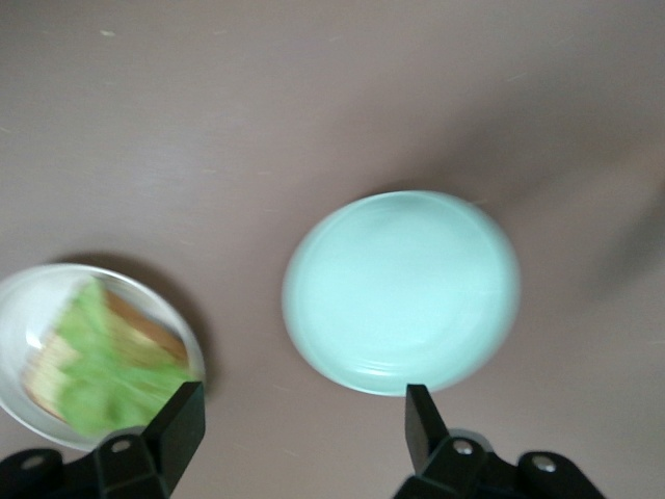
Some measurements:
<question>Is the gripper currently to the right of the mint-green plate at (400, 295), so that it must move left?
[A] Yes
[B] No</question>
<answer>B</answer>
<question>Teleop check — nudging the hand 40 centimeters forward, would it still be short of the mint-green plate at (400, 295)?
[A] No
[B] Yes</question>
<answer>A</answer>
